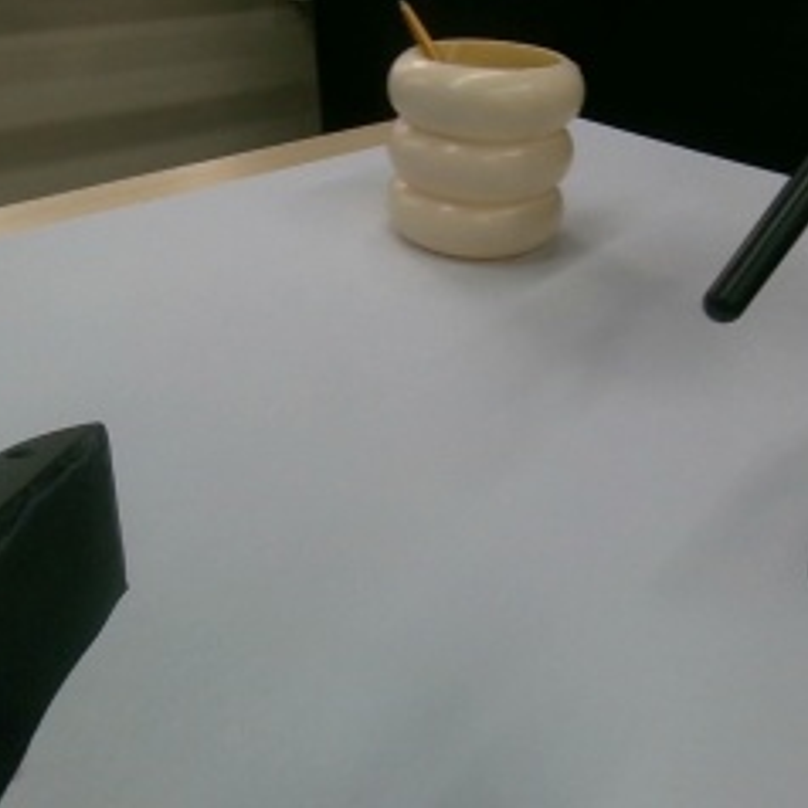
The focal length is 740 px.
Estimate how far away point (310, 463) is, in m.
0.267
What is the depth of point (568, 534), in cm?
24.2
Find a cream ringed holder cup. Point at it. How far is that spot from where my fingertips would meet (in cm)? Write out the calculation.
Where the fingertips would meet: pixel (456, 450), depth ≈ 11.4 cm
Cream ringed holder cup: pixel (487, 103), depth ≈ 35.8 cm
Forward = object depth - fingertip depth = 35.8 - 11.4 = 24.4 cm
Right of the fingertips ≈ 3.6 cm
Down from the fingertips ≈ -15.3 cm
Distance = √(forward² + right² + down²) = √(24.4² + 3.6² + (-15.3)²) = 29.0 cm
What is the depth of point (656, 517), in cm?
25.0
